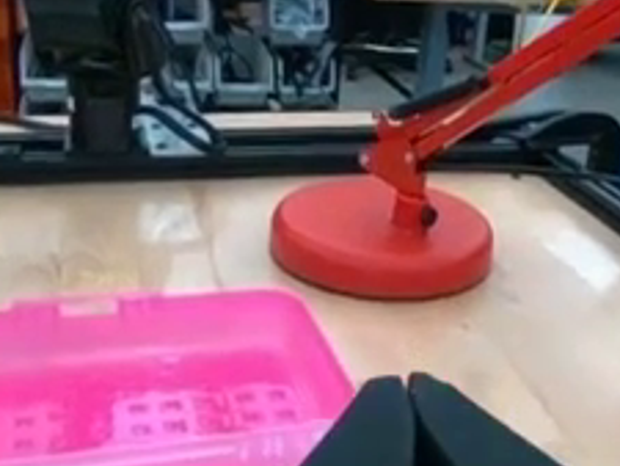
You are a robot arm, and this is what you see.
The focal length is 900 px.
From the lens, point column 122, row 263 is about 21 in away.
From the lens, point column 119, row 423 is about 16 in away.
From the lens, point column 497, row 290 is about 21 in away.
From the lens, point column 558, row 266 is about 23 in away.
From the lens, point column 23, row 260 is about 21 in away.
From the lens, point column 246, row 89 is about 84 in away.
